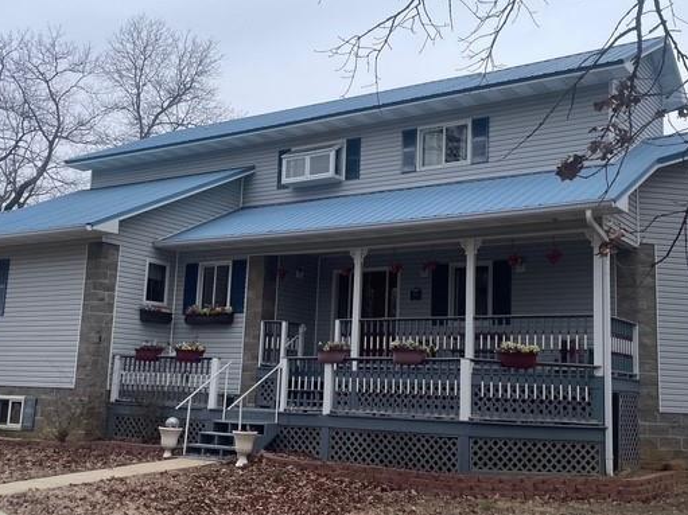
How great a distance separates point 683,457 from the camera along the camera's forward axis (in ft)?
45.5

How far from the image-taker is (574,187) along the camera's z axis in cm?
1315

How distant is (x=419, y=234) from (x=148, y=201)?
6.24m

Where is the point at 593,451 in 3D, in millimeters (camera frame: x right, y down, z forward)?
(3472, 2703, 11641)

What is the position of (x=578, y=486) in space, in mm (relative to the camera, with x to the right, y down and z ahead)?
(3120, 3049, 11130)

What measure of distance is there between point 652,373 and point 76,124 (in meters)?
30.0

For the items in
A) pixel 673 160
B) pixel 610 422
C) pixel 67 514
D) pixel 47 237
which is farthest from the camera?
pixel 47 237

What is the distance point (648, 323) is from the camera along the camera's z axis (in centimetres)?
1411

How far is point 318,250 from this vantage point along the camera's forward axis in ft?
51.1

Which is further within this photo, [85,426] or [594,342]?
[85,426]

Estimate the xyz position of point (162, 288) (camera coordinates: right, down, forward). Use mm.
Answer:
(-3752, 640, 17541)

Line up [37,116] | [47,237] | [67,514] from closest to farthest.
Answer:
[67,514], [47,237], [37,116]

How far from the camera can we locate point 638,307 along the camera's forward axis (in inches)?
556

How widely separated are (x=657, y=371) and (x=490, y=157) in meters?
5.04

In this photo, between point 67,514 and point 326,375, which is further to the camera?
point 326,375

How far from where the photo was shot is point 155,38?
41.2 m

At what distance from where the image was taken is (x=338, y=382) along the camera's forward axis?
13.7 metres

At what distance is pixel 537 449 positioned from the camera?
1191cm

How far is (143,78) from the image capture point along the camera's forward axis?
40472 mm

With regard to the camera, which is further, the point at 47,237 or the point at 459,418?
the point at 47,237

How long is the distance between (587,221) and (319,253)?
18.9 feet

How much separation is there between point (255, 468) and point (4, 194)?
28.2 meters

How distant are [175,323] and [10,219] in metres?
5.21
